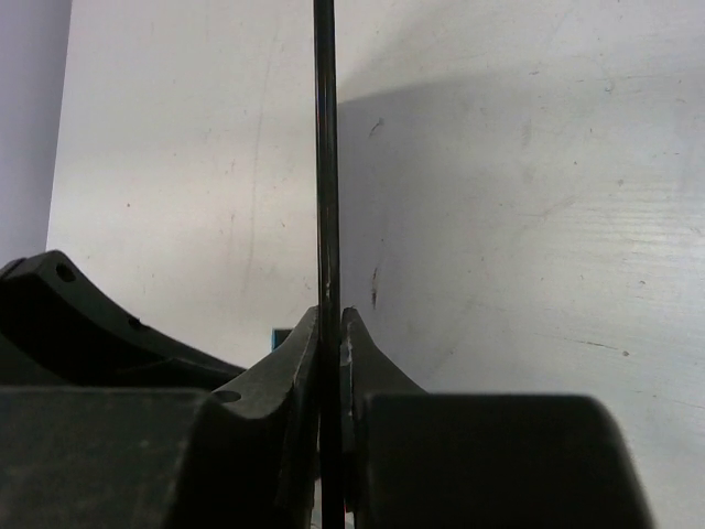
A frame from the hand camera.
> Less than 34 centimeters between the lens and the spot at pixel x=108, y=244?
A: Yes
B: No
B
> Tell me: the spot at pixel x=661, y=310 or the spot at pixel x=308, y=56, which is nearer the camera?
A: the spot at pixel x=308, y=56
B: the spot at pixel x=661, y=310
B
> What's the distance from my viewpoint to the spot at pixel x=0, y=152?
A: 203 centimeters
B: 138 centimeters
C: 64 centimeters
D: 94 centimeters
C
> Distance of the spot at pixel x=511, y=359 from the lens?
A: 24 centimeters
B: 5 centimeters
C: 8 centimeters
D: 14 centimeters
A
